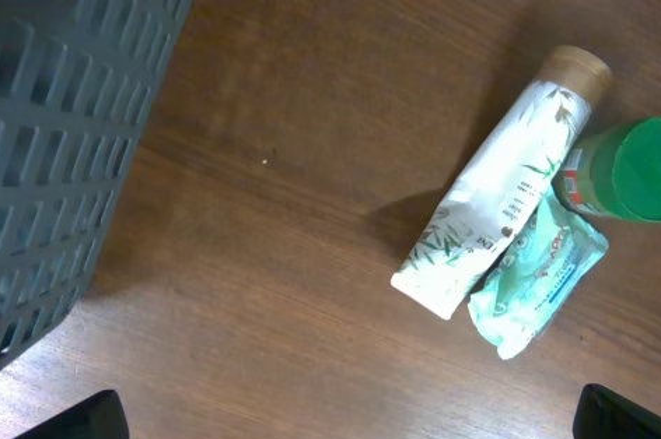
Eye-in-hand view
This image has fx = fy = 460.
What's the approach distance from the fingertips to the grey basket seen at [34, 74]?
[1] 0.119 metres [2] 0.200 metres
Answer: 1
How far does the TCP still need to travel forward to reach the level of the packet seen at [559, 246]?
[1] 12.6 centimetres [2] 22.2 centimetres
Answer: 2
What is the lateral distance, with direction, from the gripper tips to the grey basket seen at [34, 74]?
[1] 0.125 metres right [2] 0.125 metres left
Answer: 2
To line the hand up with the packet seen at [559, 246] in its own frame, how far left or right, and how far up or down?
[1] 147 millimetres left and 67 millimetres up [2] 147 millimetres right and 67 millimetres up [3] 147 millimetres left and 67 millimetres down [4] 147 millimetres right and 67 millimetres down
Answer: 4
